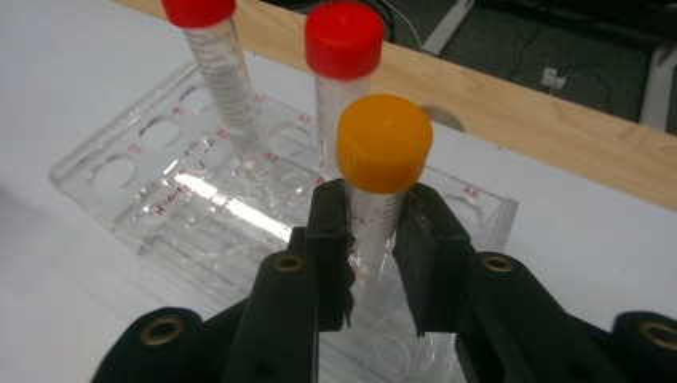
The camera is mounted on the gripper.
(1) What's the camera depth reading for the cap at x=384, y=134 in inches?
Solution: 2.5
(2) Looking at the cap at x=384, y=134, how wide is it in inches?
Solution: 0.7
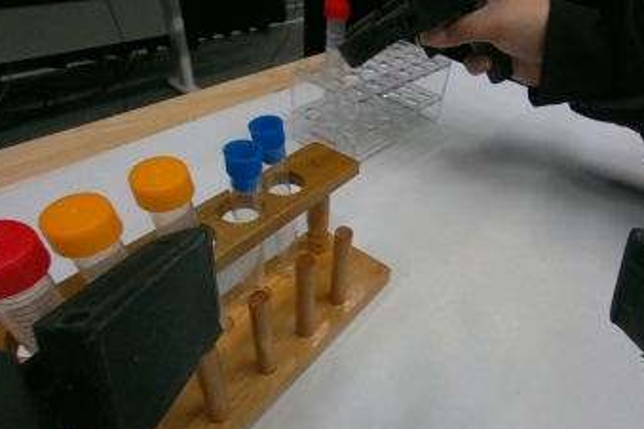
(3) What's the camera depth reading for the blue cap at x=240, y=150 in inches?
Solution: 7.0
(4) Looking at the blue cap at x=240, y=150, how wide is it in inches?
Solution: 0.5
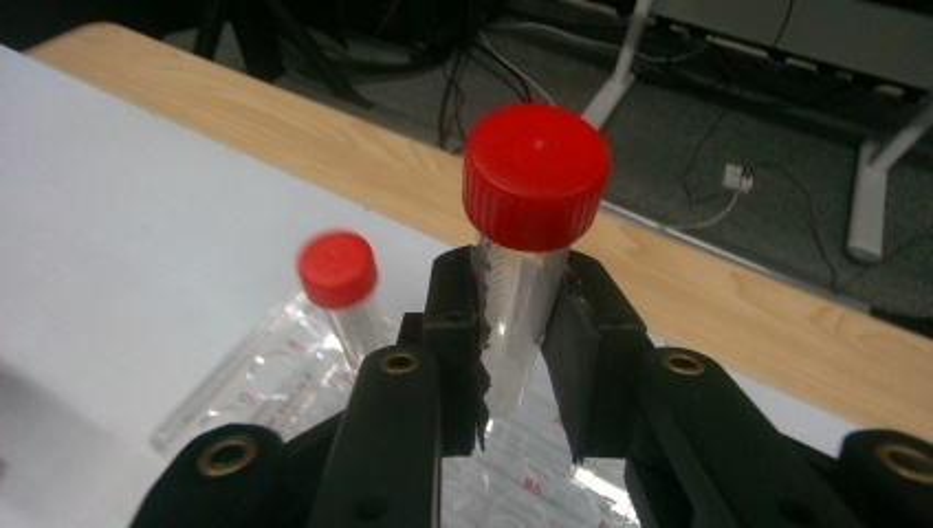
(5) What's the camera depth reading for the red cap at x=535, y=152 in inches?
Solution: 2.3
(6) Looking at the red cap at x=535, y=152, how wide is it in inches?
Solution: 0.7
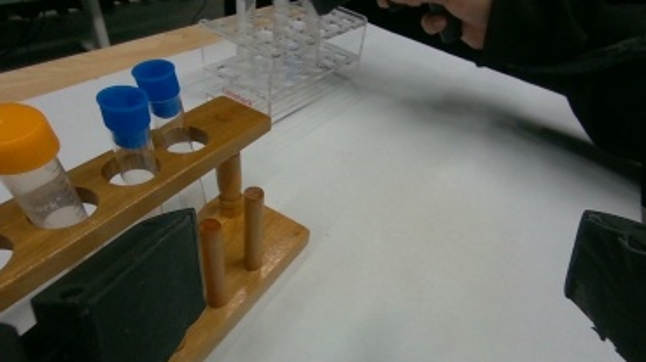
(7) What's the camera depth reading for the orange-capped tube in inches?
Solution: 4.2
